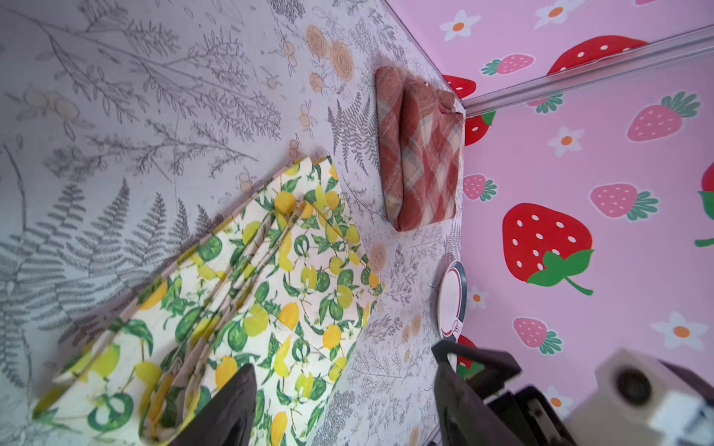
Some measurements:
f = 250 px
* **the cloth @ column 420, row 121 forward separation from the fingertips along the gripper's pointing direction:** 33.3cm
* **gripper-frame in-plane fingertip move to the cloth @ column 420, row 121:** 11.3cm to the right, then 6.2cm up
